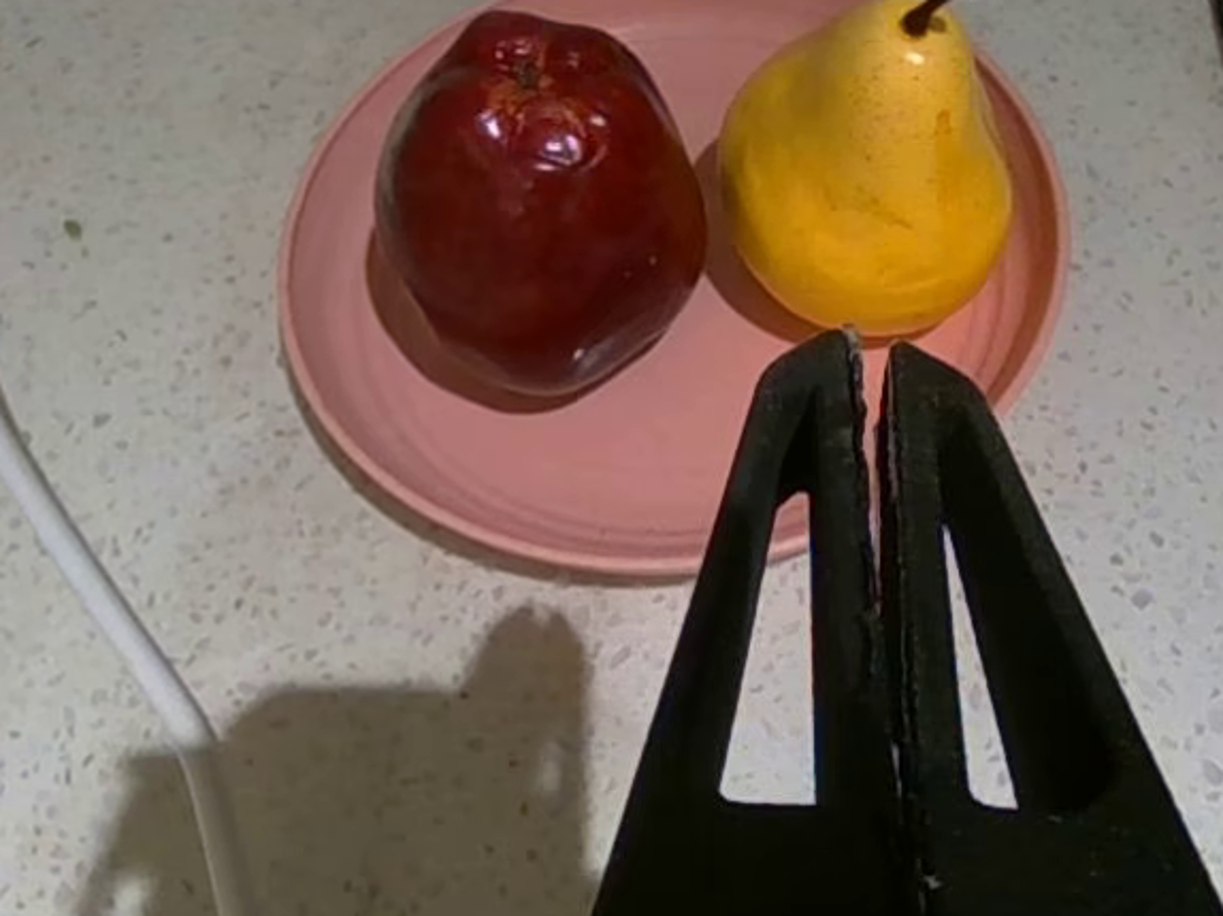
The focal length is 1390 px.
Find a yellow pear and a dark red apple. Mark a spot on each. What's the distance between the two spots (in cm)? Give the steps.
Yellow pear: pixel (859, 137), depth ≈ 29.0 cm
Dark red apple: pixel (537, 216), depth ≈ 28.0 cm
Offset across the image ≈ 6.9 cm
Depth offset = 29.0 − 28.0 = 1.0 cm
Distance = √(offset across the image² + depth offset²) = √(6.9² + 1.0²) = 7.0 cm
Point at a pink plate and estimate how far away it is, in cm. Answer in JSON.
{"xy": [576, 482], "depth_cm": 32.5}
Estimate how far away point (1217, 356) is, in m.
0.346
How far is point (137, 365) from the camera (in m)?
0.355
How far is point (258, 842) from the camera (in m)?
0.289
